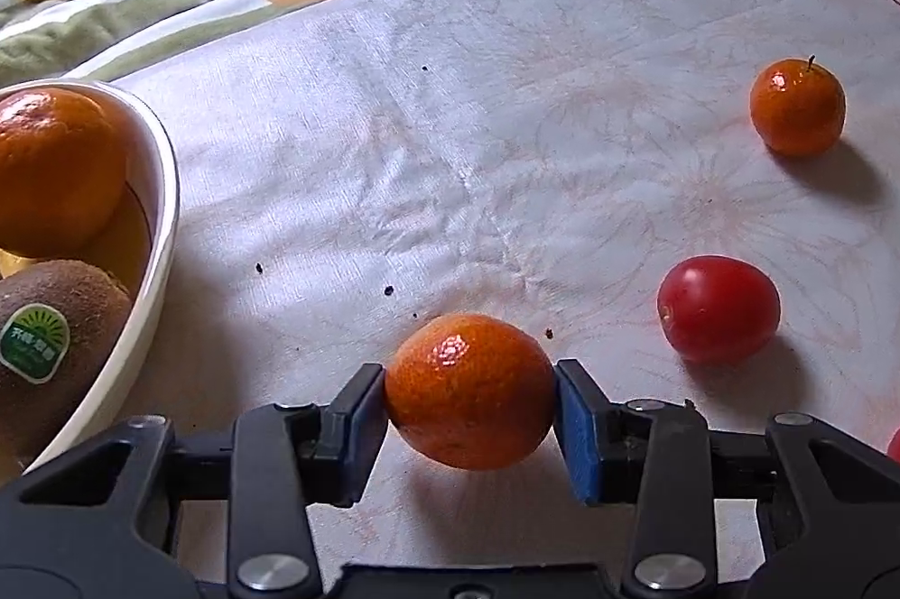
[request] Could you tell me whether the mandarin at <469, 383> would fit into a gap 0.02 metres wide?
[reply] no
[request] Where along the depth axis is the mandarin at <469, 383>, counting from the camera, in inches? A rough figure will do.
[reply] 5 inches
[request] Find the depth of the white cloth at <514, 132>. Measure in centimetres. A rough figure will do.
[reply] 25 centimetres
